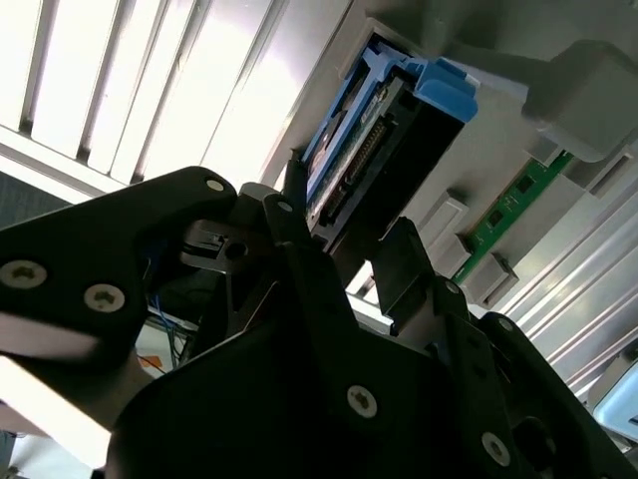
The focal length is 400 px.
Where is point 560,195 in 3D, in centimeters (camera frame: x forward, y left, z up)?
(28.2, -17.5, 3.0)

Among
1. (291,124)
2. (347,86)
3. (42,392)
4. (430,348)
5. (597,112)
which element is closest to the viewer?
(42,392)

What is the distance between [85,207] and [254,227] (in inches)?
1.71

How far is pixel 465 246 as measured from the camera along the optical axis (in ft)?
0.941

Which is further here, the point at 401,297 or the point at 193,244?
the point at 401,297

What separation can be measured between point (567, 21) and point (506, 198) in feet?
0.361

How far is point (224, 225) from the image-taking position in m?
0.106

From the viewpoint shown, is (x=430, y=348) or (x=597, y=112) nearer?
(x=430, y=348)

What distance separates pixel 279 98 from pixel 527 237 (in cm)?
21.1

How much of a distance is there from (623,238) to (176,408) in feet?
1.179

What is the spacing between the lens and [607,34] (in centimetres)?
23.1

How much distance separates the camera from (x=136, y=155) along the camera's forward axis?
0.920 feet

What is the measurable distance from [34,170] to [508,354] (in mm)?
325

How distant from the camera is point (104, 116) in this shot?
0.876 ft

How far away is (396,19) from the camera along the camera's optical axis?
229 mm

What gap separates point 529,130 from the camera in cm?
25.9

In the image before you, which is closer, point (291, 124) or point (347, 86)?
point (347, 86)

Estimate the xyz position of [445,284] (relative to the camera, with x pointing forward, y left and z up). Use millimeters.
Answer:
(120, -39, -14)

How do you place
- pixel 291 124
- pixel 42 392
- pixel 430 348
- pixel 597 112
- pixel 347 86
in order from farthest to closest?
1. pixel 291 124
2. pixel 347 86
3. pixel 597 112
4. pixel 430 348
5. pixel 42 392

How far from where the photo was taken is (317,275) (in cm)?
8.7

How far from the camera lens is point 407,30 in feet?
0.760

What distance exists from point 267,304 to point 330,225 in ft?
0.144

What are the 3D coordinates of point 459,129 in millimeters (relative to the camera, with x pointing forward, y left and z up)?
(112, -40, 31)
